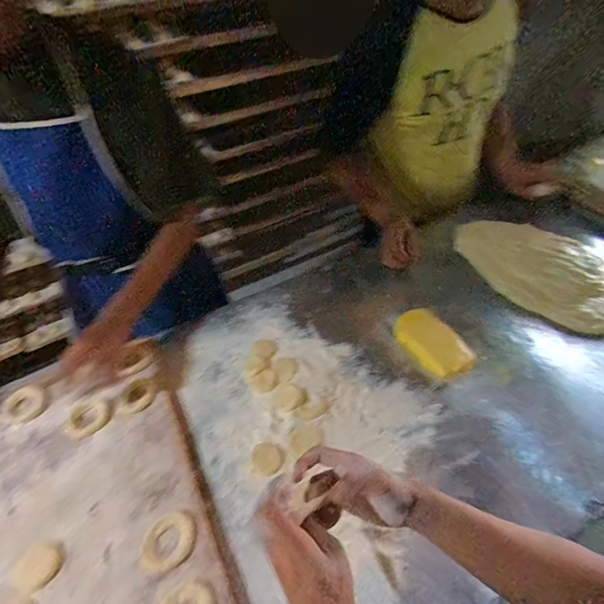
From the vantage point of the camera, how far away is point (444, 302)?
76.6 centimetres

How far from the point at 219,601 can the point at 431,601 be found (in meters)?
0.261

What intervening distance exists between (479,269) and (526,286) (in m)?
0.098

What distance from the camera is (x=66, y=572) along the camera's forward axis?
1.578ft

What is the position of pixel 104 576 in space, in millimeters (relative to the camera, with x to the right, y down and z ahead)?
(-256, 355, 475)

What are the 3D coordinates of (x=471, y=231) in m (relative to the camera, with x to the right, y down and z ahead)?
(0.398, -0.167, 0.863)

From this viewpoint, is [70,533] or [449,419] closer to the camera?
[70,533]

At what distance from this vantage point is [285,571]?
34.3cm

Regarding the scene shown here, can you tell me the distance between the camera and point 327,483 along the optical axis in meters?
0.438

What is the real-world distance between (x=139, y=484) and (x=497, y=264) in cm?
82.2

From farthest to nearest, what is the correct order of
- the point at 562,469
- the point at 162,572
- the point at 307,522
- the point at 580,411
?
the point at 580,411, the point at 562,469, the point at 162,572, the point at 307,522

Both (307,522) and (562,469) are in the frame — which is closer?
(307,522)

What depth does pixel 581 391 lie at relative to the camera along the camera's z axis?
62.9 cm

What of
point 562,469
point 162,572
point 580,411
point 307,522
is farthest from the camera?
point 580,411

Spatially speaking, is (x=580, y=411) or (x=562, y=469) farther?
(x=580, y=411)

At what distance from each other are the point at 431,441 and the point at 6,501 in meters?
0.649

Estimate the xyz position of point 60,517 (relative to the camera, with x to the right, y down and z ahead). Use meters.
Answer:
(-0.342, 0.305, 0.519)

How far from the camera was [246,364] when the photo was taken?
0.700 meters

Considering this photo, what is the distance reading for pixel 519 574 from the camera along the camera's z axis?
1.244 ft

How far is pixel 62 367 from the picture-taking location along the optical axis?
0.670m

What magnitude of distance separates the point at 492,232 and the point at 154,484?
83.7cm

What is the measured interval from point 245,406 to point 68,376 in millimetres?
325

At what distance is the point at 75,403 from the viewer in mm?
621
